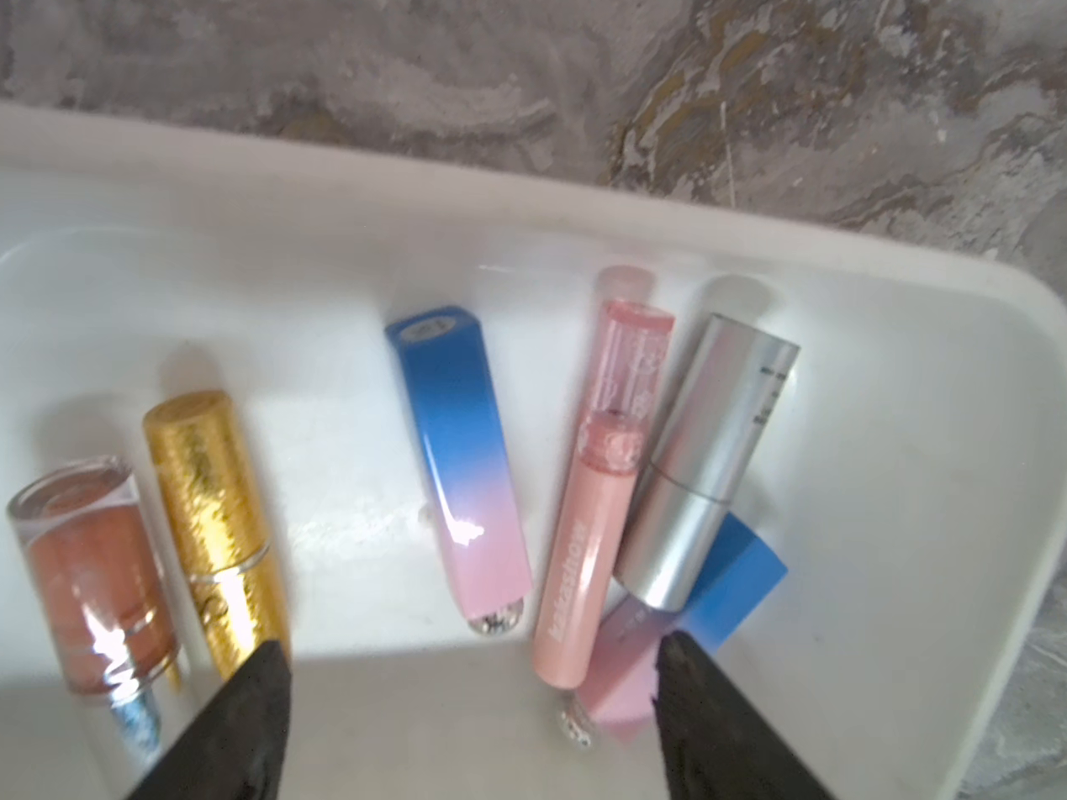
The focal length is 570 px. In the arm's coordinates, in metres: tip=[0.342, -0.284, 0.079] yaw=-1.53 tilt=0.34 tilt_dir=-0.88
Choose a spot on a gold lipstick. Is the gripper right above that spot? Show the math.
Gold lipstick: pixel (194, 429)
Spot straight below the gripper: (415, 487)
Error right in the picture ≈ -0.047 m
Error up in the picture ≈ 0.026 m
Picture right, in the arm's axes = (cos(yaw), sin(yaw)) = (cos(-1.53), sin(-1.53)) = (0.041, -0.999)
Picture up, in the arm's axes = (-sin(yaw), cos(yaw)) = (0.999, 0.041)
Move = error right · picture right + error up · picture up = -0.047 · (0.041, -0.999) + 0.026 · (0.999, 0.041) = (0.024, 0.048) m
Target = tip + move = (0.342, -0.284) + (0.024, 0.048) = (0.366, -0.236) m
Distance to move = √(0.024² + 0.048²) = 0.054 m
Lined up (within 0.02 m)? 0.054 ≥ 0.02, so no
